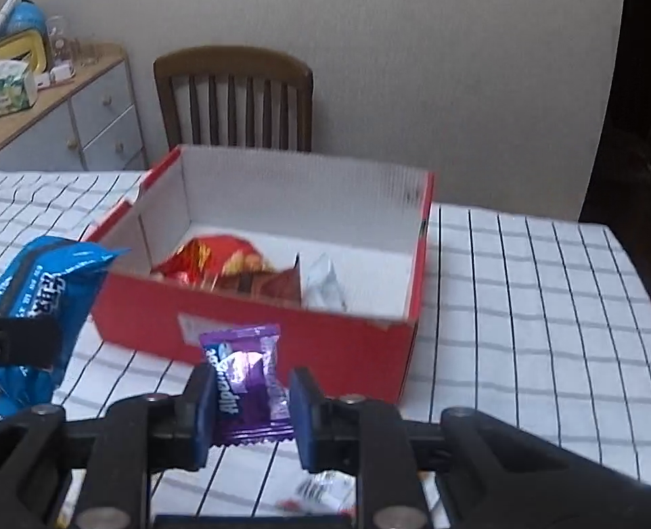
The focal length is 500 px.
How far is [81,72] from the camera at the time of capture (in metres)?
1.076

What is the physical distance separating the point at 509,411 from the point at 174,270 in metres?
0.334

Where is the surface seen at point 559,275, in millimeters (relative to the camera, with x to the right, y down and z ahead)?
(268, 13, 531)

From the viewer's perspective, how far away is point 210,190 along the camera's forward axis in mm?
557

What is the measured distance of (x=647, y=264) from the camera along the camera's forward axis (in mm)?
1762

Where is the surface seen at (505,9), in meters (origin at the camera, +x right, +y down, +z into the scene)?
(0.447, -0.595, 1.034)

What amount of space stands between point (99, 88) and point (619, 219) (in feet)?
6.930

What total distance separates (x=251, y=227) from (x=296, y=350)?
9.49 inches

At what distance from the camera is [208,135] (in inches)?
52.20

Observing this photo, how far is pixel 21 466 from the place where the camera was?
61mm

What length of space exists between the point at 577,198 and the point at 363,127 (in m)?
0.654

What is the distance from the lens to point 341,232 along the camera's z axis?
0.553m

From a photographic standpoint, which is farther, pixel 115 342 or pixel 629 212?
pixel 629 212

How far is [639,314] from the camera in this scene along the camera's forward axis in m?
0.481

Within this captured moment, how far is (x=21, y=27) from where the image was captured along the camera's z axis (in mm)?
1011

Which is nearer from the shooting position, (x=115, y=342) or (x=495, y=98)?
(x=115, y=342)

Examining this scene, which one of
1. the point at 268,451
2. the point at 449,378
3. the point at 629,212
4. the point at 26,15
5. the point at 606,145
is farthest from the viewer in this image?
the point at 606,145

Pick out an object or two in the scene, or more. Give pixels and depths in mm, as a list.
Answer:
- red foil packet [214, 258]: 464 mm
- white packet [323, 285]: 453 mm
- wooden chair [235, 95]: 1235 mm
- small purple candy [245, 383]: 142 mm
- red cardboard box [356, 352]: 356 mm
